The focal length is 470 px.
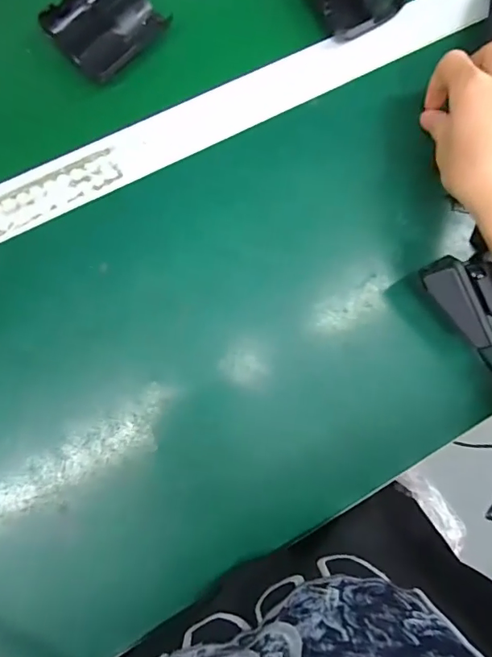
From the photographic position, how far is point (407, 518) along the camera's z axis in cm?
43.3

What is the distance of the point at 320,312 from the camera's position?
1.295 feet

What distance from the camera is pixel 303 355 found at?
394 mm

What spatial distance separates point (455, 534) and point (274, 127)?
2.491ft

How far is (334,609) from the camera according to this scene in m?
0.240

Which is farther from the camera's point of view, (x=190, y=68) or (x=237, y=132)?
(x=190, y=68)

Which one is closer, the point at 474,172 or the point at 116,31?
the point at 474,172

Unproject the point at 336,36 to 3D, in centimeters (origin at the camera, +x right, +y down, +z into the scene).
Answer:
(7.5, -24.3, 39.3)

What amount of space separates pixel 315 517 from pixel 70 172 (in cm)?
32.4

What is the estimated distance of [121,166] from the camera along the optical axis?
0.366 metres

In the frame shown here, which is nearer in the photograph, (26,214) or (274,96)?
(26,214)

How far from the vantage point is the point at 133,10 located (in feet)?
1.202

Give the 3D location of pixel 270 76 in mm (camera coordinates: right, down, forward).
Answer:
(21, -210, 392)

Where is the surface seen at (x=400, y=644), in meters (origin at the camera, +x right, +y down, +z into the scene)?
(0.070, 0.144, 0.218)

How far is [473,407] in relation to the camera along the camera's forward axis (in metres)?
0.374

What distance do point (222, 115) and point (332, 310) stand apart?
0.597ft

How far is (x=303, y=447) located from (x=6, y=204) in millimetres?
295

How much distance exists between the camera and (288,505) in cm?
37.1

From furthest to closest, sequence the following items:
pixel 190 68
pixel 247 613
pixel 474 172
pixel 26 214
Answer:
pixel 190 68 > pixel 26 214 > pixel 474 172 > pixel 247 613

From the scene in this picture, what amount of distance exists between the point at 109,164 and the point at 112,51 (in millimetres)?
90

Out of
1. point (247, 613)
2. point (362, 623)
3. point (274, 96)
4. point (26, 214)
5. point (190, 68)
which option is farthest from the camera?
point (190, 68)

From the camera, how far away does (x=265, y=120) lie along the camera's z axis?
38.4cm

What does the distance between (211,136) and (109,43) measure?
0.106 m
